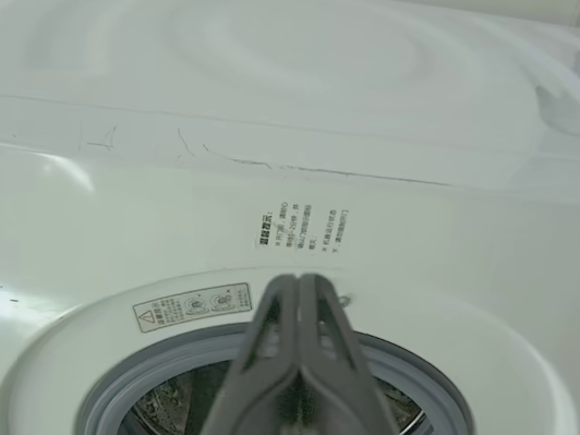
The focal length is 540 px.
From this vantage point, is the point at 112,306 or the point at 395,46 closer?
the point at 112,306

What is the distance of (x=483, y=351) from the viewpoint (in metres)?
0.390

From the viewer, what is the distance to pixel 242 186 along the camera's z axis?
0.292 meters

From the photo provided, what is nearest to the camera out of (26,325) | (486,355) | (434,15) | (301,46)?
(26,325)

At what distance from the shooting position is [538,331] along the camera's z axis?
35.4 cm

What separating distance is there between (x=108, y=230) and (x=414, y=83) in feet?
0.884

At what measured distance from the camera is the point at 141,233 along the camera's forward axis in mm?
308

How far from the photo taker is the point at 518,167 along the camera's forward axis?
1.080 feet

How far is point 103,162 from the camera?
0.933 ft

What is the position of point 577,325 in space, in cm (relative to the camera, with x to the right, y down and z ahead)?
(19.1, 7.1, 35.1)

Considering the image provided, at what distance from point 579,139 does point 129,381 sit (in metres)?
0.375

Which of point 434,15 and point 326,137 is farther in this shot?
point 434,15

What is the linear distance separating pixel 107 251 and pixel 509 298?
24.8 centimetres

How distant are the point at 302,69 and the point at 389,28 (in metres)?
0.212

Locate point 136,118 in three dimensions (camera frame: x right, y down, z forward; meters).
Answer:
(-0.088, -0.057, 0.315)

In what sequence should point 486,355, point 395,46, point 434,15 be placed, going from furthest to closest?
point 434,15
point 395,46
point 486,355

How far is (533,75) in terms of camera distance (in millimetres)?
521

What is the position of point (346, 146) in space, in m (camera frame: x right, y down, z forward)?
(0.033, -0.041, 0.321)

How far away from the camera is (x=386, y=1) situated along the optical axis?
737 millimetres

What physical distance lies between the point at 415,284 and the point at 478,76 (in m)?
0.245

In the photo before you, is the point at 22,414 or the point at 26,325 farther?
the point at 22,414

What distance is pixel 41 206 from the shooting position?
0.298 metres

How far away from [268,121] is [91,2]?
28.0cm
